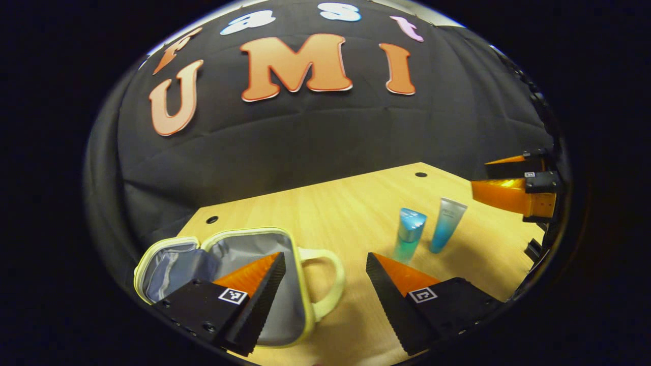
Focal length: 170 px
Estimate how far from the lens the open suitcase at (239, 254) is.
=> Around 32.0 centimeters
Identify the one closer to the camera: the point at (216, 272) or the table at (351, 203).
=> The point at (216, 272)
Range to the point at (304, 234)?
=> Around 40.2 centimeters
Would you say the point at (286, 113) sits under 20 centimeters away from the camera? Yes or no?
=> No
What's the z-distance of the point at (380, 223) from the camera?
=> Around 39.0 centimeters
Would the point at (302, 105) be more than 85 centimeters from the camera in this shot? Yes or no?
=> No
